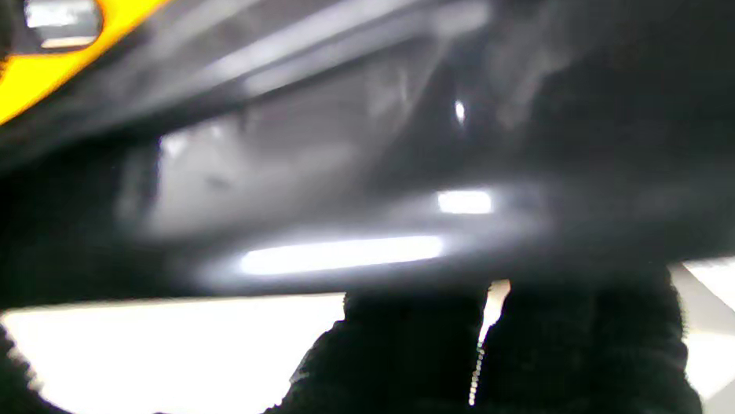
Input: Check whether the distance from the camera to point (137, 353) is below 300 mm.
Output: nope
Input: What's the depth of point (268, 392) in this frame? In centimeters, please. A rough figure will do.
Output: Estimated at 59 cm.
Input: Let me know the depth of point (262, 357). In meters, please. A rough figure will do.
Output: Roughly 0.61 m from the viewpoint.
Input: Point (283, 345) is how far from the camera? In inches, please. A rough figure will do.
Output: 24 in, roughly.
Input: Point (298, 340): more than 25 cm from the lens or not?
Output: yep
